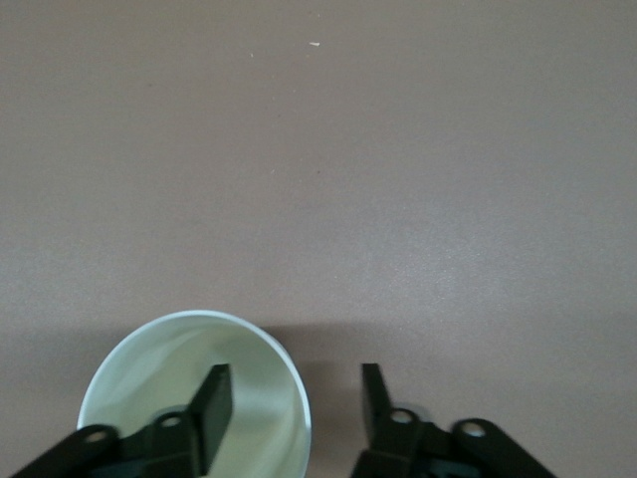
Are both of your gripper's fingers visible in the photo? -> Yes, both are visible.
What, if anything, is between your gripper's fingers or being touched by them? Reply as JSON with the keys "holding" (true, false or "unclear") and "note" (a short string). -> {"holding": false, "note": "The fingers are open; the left one is over the opening of a white cup, but whether it touches the cup is unclear."}
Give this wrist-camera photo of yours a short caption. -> Open black gripper over a white cup
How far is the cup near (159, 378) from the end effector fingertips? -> 59mm
